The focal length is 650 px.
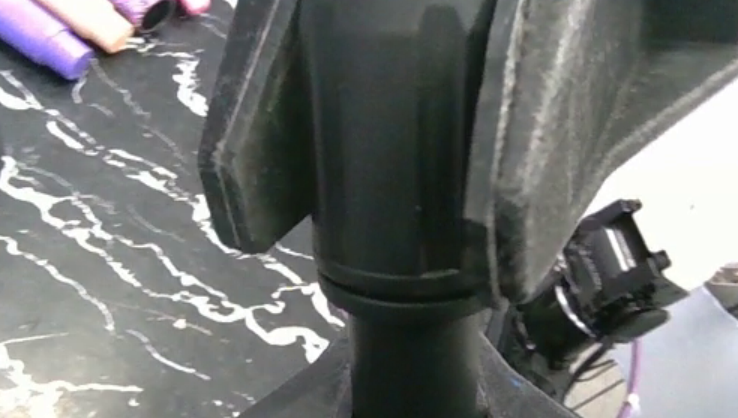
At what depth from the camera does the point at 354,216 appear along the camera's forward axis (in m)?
0.069

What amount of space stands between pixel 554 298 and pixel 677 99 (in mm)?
425

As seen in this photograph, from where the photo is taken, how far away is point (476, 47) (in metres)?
0.061

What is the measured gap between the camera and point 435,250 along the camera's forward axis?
6.9 cm

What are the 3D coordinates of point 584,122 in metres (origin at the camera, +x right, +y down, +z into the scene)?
(0.023, -0.009, 0.068)

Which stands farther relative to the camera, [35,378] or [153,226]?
[153,226]

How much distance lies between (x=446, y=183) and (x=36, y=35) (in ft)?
1.523

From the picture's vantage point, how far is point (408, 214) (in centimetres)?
6.6

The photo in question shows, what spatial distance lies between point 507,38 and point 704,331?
2.377ft

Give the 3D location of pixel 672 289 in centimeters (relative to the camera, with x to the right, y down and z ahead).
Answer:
(20.6, 5.5, 42.1)

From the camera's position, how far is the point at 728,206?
40.1 centimetres

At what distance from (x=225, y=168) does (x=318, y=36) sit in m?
0.016

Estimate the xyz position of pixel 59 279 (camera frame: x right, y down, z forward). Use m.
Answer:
(-0.177, 0.041, 0.385)

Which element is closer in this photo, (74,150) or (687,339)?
(74,150)

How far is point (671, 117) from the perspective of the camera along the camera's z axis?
0.296 ft

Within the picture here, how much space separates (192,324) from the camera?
0.407 meters

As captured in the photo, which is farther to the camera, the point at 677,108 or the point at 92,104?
the point at 92,104

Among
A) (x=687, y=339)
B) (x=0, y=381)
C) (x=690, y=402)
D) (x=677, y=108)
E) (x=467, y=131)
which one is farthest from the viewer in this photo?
(x=687, y=339)

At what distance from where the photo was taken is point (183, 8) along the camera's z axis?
57.7 centimetres

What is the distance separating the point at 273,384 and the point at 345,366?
0.317 meters

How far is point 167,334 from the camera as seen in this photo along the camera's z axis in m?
0.394

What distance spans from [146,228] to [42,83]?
128 millimetres

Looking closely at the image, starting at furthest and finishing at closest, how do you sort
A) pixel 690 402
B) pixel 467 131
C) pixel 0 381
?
1. pixel 690 402
2. pixel 0 381
3. pixel 467 131
